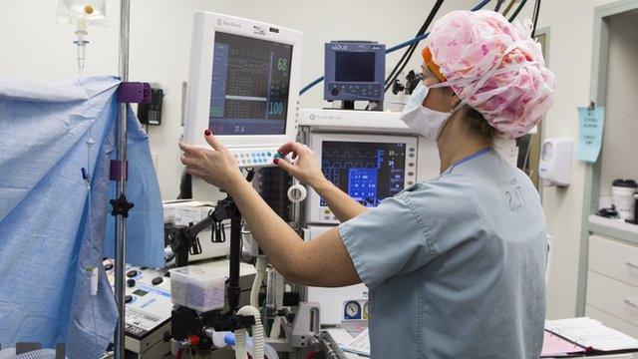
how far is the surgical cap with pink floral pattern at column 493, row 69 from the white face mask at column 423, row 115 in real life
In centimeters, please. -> 19.7cm
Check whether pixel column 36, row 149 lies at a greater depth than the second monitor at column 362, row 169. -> no
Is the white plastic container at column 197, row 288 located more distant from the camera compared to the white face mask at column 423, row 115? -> yes
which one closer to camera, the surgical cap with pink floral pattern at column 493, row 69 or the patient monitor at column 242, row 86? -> the surgical cap with pink floral pattern
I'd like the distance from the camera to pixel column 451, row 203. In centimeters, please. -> 161.4cm
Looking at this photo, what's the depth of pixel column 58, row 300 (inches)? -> 77.1in
